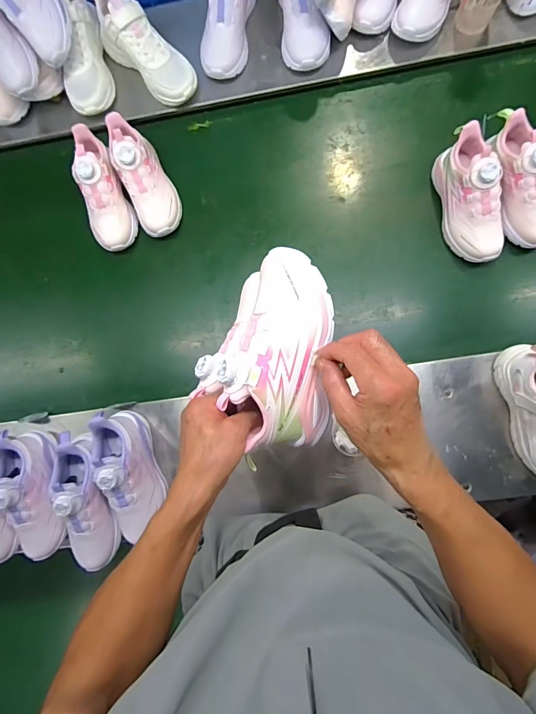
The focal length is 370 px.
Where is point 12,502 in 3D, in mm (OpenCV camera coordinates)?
(-410, 234, 596)

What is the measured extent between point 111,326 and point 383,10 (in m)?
0.795

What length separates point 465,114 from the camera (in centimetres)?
70.5

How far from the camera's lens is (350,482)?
0.696m

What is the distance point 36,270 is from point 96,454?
410mm

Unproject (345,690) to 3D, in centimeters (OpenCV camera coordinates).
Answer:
(4.8, 20.6, 22.9)

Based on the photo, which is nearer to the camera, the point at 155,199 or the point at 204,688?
the point at 204,688

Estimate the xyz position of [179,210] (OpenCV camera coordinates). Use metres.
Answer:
(-0.175, -0.287, 0.729)

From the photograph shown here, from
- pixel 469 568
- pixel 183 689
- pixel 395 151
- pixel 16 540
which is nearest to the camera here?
pixel 183 689

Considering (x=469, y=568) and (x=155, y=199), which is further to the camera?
(x=155, y=199)

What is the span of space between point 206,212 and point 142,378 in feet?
1.164

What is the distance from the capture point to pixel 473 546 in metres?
0.317

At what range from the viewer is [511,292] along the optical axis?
0.689 m

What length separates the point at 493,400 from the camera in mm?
641

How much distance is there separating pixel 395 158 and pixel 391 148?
24 mm

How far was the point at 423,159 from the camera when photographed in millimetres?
713

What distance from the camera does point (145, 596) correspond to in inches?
13.54

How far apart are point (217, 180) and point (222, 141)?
0.085 metres

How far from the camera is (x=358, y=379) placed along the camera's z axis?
0.318 meters

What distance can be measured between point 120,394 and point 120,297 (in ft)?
0.646

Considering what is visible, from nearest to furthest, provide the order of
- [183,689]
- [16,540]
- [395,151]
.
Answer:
[183,689], [16,540], [395,151]

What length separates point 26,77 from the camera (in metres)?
0.679
